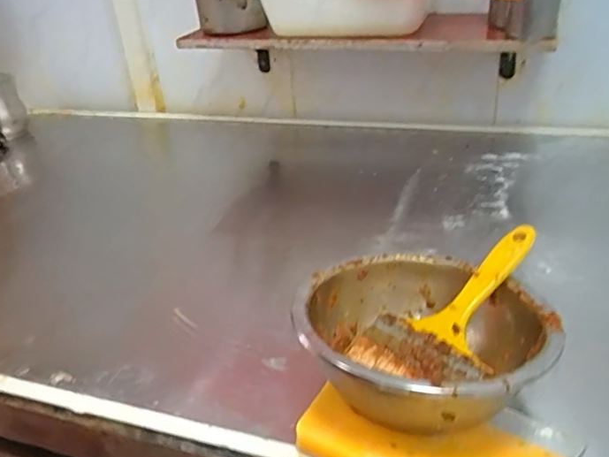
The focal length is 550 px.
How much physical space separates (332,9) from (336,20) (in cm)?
1.7

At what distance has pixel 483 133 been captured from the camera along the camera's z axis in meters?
0.979

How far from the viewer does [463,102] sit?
1010 millimetres

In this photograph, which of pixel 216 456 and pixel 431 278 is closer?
pixel 216 456

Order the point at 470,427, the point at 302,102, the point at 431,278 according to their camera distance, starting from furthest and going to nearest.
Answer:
the point at 302,102 > the point at 431,278 > the point at 470,427

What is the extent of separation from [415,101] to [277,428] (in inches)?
31.29

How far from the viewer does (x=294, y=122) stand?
44.32 inches

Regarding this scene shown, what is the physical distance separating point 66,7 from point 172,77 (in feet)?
0.915

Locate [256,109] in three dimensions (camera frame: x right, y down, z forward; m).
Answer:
(-0.100, -0.250, 1.156)

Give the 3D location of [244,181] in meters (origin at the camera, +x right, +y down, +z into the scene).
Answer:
(-0.133, -0.104, 1.223)

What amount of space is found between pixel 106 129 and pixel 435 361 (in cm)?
110.7

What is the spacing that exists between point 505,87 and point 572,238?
415mm

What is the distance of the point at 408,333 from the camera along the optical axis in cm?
45.0

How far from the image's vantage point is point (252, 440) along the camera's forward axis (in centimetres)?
40.6

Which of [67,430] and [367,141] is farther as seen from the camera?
[367,141]

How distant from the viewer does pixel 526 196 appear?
2.429 ft

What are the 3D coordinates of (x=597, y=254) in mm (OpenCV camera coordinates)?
(333, 29, 622)

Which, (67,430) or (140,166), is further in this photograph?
(140,166)

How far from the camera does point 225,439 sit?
409 millimetres

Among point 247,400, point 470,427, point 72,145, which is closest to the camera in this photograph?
point 470,427

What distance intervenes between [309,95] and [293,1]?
1.068 feet

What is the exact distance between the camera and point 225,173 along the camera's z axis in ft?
4.074

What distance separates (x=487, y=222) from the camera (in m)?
0.682
